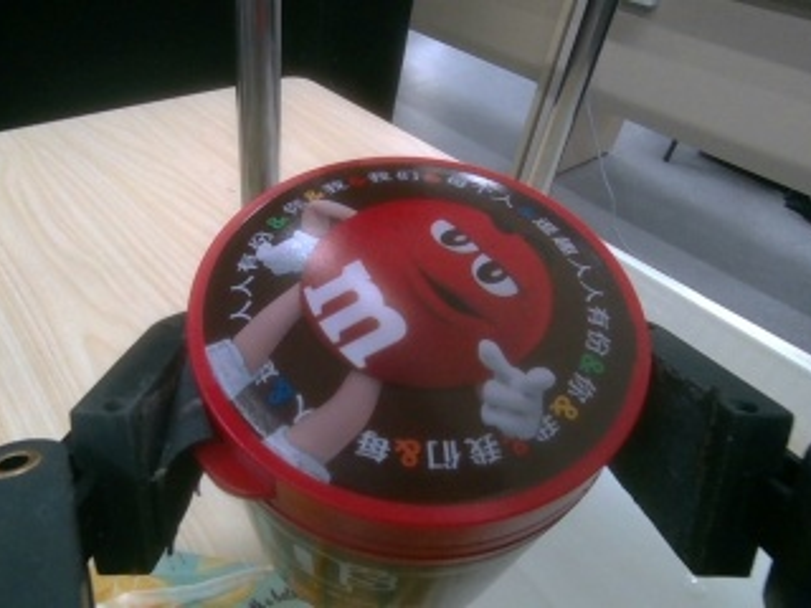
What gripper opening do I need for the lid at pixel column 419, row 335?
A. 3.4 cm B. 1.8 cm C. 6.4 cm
C. 6.4 cm

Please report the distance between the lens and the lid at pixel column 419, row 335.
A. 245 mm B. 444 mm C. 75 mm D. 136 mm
C. 75 mm

